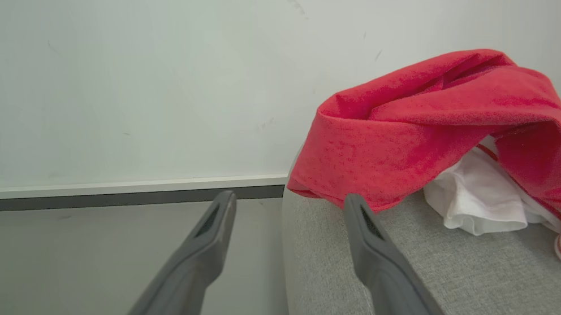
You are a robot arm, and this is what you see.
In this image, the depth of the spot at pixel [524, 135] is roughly 0.141 m.
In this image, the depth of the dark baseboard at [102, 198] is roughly 0.663 m.
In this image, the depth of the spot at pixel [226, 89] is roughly 0.554 m.
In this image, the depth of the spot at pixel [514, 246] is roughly 0.149 m.
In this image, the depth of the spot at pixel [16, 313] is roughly 0.449 m.
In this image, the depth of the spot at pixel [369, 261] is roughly 0.077 m.
